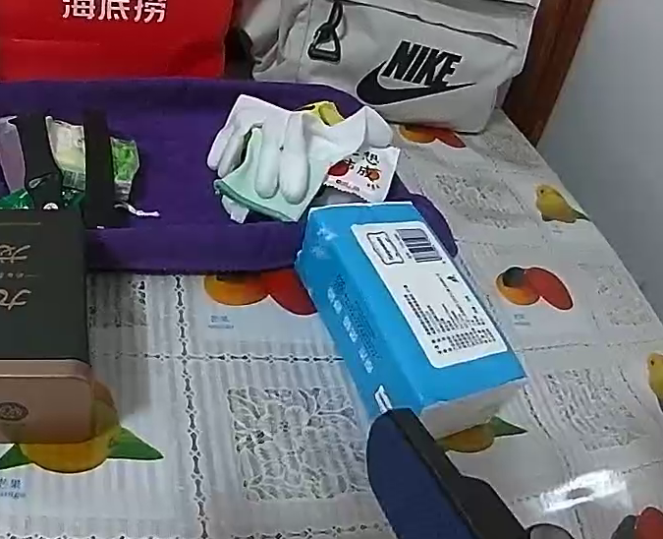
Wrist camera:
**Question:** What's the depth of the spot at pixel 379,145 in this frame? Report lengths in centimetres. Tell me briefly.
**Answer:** Along the camera's viewing axis, the spot at pixel 379,145 is 47.4 centimetres out.

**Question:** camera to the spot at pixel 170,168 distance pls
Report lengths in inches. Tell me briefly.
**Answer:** The range from the camera to the spot at pixel 170,168 is 18.6 inches.

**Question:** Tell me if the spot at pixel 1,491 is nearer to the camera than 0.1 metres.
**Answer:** nope

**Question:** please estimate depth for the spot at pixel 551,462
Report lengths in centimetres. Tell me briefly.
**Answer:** The camera sees the spot at pixel 551,462 at a depth of 38.3 centimetres.

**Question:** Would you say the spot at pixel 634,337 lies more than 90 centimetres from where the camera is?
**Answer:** nope

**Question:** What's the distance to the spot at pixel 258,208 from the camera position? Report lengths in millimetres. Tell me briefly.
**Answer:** The distance between the lens and the spot at pixel 258,208 is 434 millimetres.

